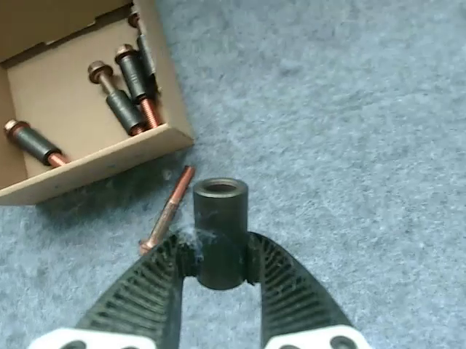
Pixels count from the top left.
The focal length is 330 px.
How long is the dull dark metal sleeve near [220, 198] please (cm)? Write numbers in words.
four centimetres
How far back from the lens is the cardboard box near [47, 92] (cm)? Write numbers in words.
twenty-nine centimetres
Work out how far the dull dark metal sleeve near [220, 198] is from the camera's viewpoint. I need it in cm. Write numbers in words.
ten centimetres
